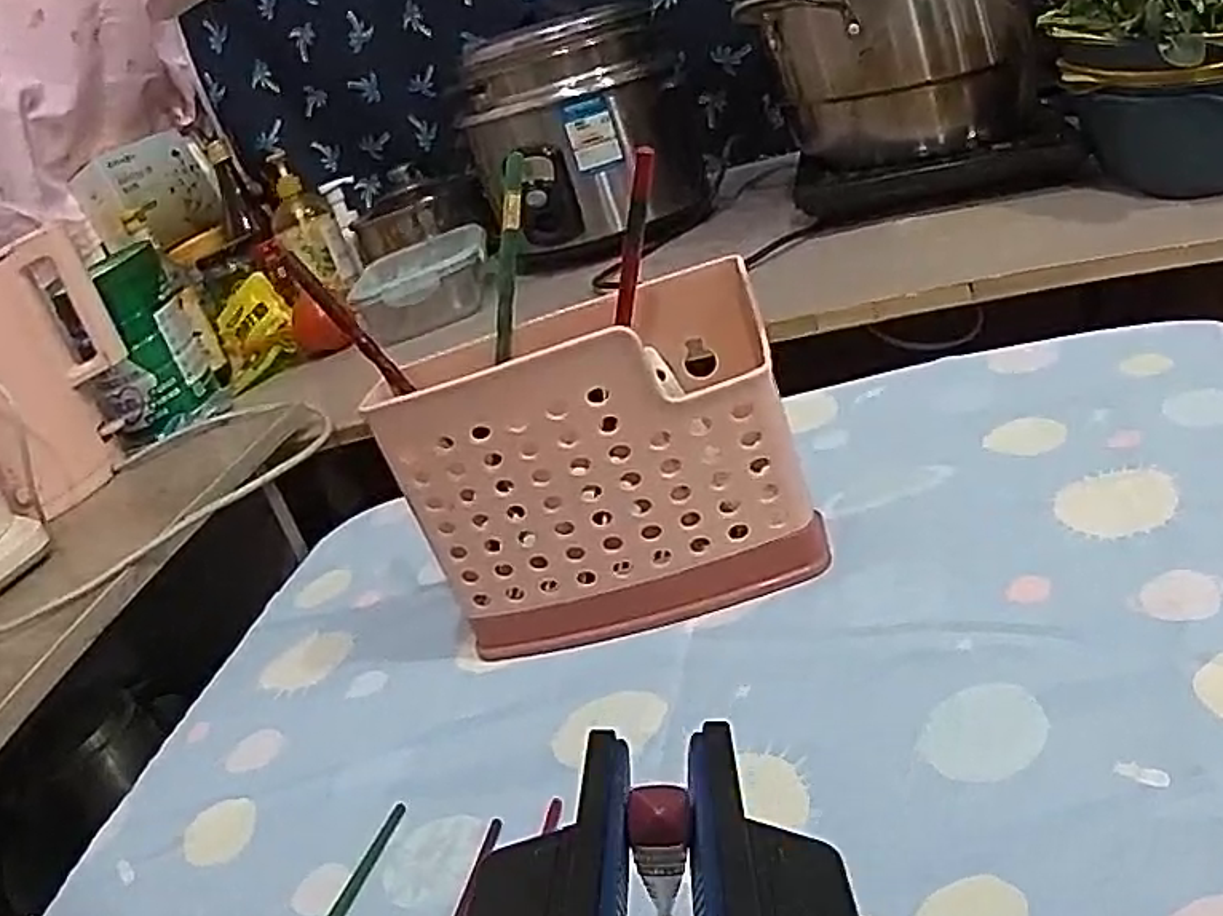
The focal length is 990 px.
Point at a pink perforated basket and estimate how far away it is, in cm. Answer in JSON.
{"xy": [589, 485], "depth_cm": 45.5}
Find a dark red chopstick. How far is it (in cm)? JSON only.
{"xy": [658, 817], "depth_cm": 10.9}
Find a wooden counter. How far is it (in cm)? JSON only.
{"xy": [1056, 243], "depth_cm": 70.0}
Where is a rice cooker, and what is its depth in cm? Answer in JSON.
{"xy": [577, 118], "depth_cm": 94.9}
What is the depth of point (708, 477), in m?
0.449
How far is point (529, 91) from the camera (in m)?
0.950
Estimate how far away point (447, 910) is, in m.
0.354
